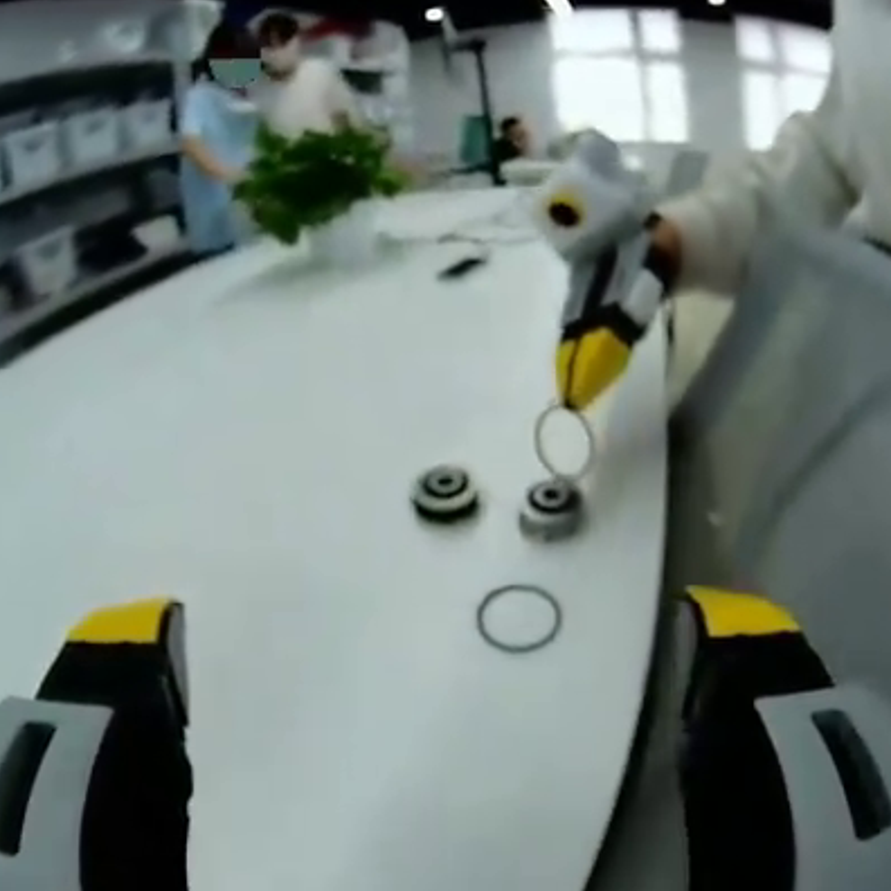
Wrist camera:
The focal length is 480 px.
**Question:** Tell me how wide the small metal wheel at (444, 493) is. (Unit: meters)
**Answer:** 0.041 meters

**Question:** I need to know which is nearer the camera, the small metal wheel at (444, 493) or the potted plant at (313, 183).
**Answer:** the small metal wheel

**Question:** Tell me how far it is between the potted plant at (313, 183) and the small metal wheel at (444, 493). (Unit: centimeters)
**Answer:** 71.5 centimeters

